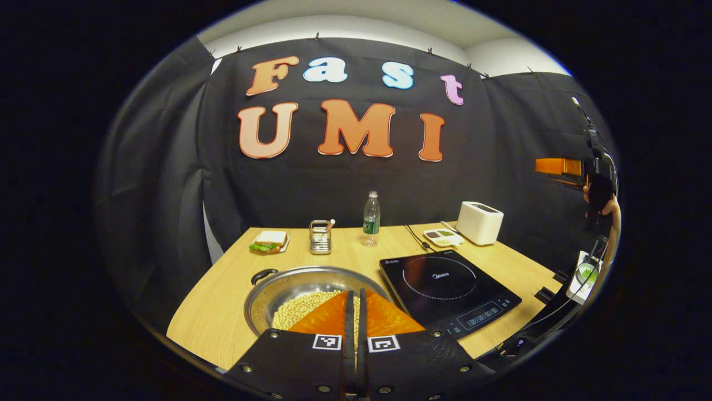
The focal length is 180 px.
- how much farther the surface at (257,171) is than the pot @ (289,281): 16 in
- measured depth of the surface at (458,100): 26 in
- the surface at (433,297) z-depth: 12 in
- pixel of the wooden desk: (356,254)
